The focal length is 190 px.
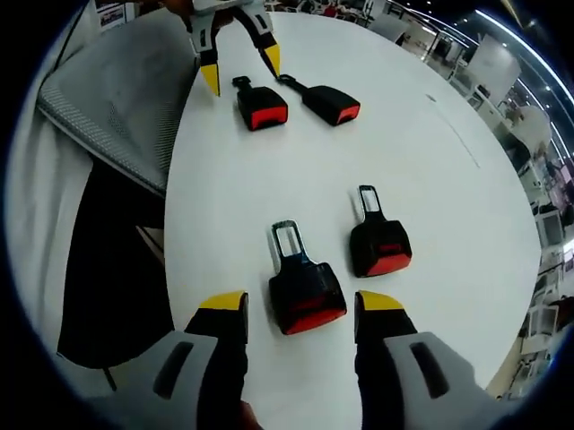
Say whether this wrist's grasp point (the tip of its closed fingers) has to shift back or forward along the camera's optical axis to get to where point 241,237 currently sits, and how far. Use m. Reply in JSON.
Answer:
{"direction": "forward", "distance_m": 0.031}

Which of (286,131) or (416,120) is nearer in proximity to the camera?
(286,131)

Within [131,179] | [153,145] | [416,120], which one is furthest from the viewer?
[416,120]

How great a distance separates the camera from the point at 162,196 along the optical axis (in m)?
0.17

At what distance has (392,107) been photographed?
305 millimetres

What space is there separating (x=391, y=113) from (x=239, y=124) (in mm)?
282

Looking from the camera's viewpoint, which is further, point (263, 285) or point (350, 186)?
point (350, 186)

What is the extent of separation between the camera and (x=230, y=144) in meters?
0.20

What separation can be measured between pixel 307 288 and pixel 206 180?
0.14 m

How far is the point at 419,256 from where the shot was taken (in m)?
0.17

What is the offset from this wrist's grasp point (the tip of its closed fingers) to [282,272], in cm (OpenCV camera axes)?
(-1.1, -2.1, 1.0)

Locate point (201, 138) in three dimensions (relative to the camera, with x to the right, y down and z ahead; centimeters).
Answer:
(-11.0, -9.4, 19.9)

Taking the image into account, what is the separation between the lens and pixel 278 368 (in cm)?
11.3

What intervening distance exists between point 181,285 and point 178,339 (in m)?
0.09

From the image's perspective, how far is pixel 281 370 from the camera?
11.3 cm

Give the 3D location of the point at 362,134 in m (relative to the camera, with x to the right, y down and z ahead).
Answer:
(0.100, -0.116, 0.240)

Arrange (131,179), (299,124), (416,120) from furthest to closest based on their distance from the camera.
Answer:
(416,120) → (299,124) → (131,179)

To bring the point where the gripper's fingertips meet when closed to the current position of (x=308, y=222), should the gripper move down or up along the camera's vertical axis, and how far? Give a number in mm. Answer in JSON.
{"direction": "up", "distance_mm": 56}

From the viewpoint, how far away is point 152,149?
0.17 m

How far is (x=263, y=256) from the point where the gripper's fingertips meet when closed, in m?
0.05

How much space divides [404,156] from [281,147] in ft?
0.60

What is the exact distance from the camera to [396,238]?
0.15 metres

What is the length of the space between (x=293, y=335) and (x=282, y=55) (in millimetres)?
541

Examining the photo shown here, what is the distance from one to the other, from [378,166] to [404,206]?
0.06m

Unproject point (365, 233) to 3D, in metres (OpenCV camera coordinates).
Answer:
(0.061, 0.014, 0.152)

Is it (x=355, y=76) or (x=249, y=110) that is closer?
(x=249, y=110)

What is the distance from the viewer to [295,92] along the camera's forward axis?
267 mm
